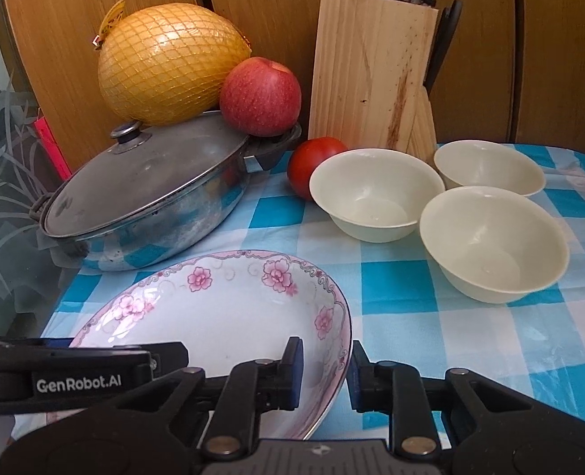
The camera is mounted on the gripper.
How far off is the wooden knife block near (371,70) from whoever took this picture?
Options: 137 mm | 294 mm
294 mm
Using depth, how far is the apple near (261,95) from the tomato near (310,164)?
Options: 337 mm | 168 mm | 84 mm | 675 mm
84 mm
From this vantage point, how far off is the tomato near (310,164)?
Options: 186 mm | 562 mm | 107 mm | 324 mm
324 mm
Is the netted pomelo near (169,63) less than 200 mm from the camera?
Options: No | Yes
No
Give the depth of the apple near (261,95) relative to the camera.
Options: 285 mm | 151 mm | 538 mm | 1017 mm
285 mm
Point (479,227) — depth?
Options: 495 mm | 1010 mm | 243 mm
243 mm
